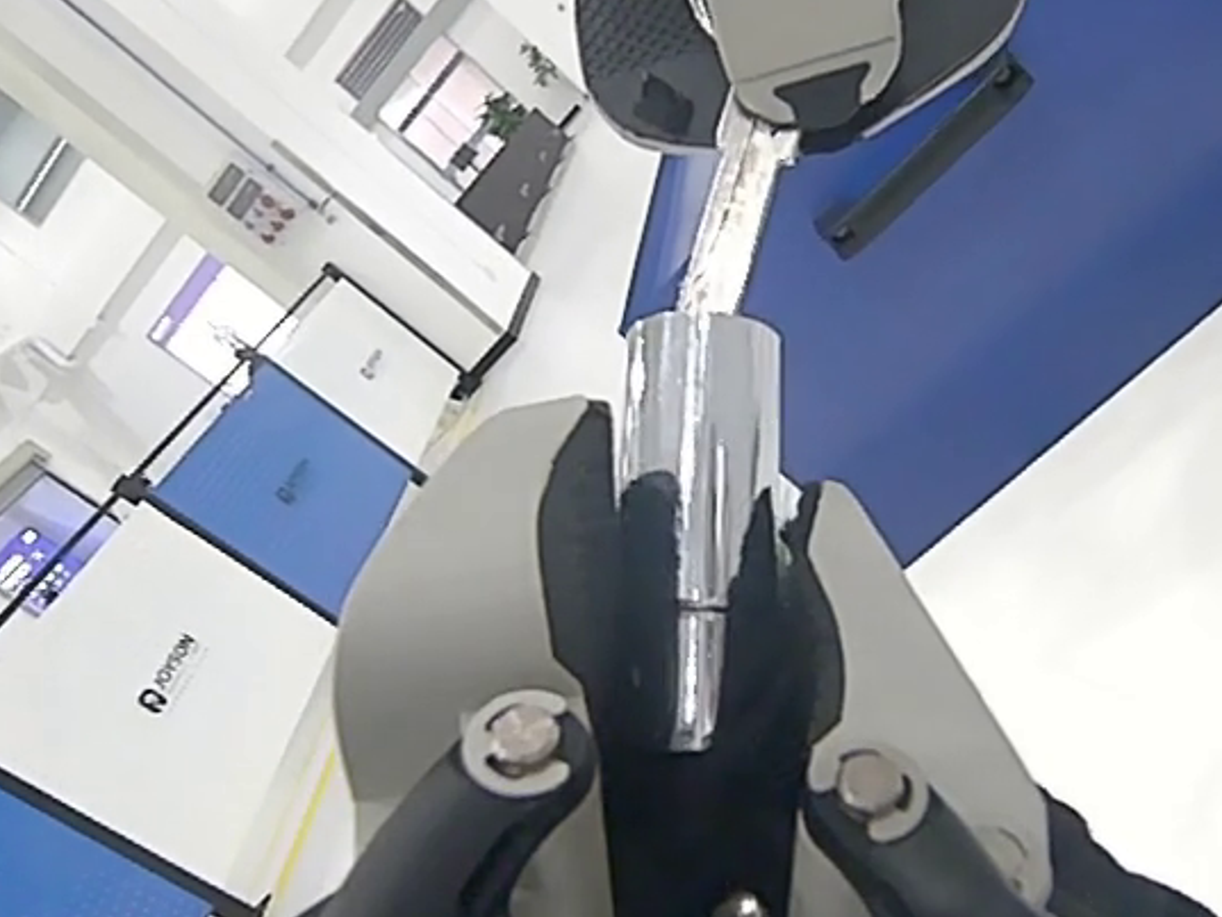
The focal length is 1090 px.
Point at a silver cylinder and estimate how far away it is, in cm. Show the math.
Position in the image: (706, 372)
Edges: (697, 312), (703, 747)
Apparent size = sqrt((703 - 697)**2 + (747 - 312)**2) = 435 px
Actual size ~ 4.9 cm
Depth = focal length * actual size / apparent size = 1090 * 4.9 / 435 = 12.3 cm
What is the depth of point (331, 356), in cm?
604.2
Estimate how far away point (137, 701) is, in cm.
376.3
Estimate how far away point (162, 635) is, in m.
4.019
